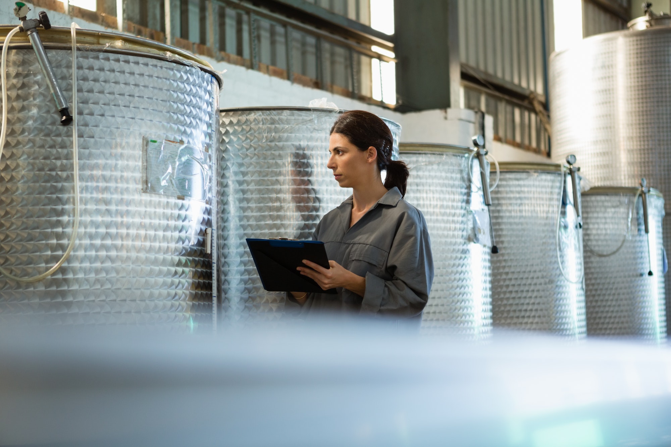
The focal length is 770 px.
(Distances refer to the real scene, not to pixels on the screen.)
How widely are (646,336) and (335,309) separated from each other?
446 centimetres

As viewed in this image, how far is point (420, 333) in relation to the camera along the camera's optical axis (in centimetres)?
381

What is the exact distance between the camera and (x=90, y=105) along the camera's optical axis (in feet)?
7.47

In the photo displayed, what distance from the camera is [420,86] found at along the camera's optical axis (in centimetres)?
831

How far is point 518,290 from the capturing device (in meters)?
4.88

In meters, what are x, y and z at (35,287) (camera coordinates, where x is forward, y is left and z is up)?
(2.21, 0.86, -0.18)

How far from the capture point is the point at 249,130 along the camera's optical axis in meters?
3.05

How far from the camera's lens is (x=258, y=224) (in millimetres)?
3008

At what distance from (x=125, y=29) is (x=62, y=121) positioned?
3690 millimetres

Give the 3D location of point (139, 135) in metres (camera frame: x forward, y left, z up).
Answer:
(2.37, 0.60, 0.27)

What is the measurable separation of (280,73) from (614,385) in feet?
18.9

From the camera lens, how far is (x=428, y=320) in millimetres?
3889

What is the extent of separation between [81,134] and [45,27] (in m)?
0.32

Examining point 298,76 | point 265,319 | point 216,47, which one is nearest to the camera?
point 265,319

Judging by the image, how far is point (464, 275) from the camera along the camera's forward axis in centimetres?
401

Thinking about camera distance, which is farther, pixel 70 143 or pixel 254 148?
pixel 254 148

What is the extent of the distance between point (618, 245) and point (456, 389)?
14.5 ft

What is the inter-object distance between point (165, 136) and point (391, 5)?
6827mm

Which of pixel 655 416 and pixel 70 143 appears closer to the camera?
pixel 655 416

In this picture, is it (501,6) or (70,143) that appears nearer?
(70,143)

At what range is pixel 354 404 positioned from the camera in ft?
6.34

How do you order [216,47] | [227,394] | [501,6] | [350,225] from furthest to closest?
[501,6], [216,47], [350,225], [227,394]

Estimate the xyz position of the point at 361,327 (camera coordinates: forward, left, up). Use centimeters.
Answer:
(230, -8, -31)
